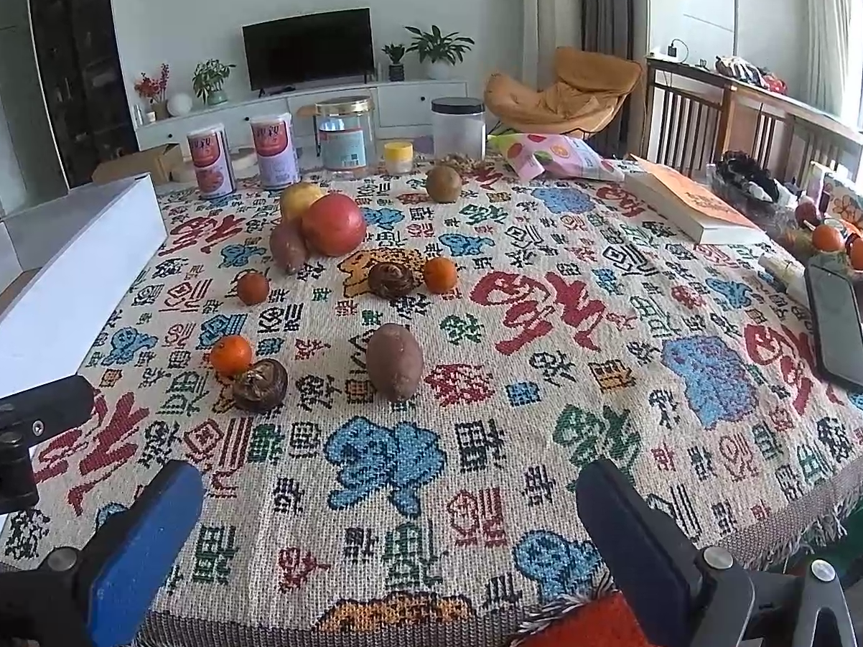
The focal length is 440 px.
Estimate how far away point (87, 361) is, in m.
0.36
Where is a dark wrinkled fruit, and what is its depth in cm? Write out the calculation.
Pixel: (258, 391)
Opposite edges: (259, 361), (259, 412)
Apparent span = 412 - 361 = 51 px
Physical span: about 3.6 cm
Depth = focal length * physical span / apparent span = 440 * 3.6 / 51 = 31.1 cm
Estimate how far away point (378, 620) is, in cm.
18.5
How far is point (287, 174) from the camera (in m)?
0.65
